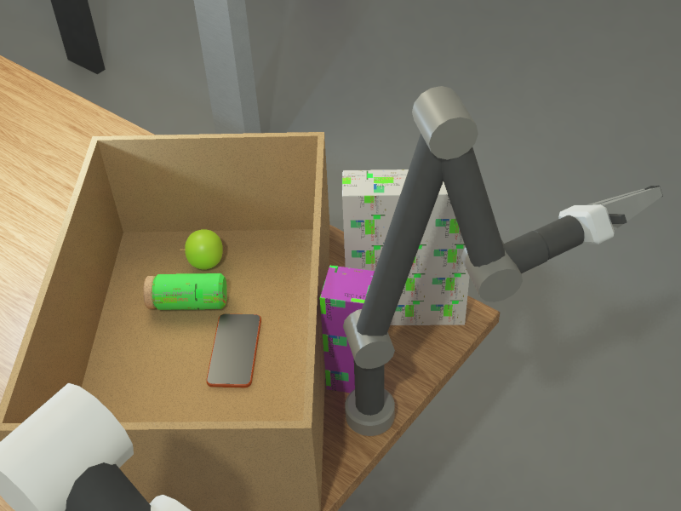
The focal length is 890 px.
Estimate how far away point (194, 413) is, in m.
1.384
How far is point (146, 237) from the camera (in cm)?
167.2
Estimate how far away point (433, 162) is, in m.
1.020
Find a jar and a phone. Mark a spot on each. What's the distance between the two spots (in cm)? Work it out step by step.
Jar: at (185, 291), depth: about 149.6 cm
Phone: at (234, 351), depth: about 145.9 cm
Gap across the image: about 12.9 cm
Depth gap = 149.6 - 145.9 = 3.7 cm
Total distance = sqrt(gap across the image^2 + depth gap^2) = sqrt(12.9^2 + 3.7^2) = 13.4 cm
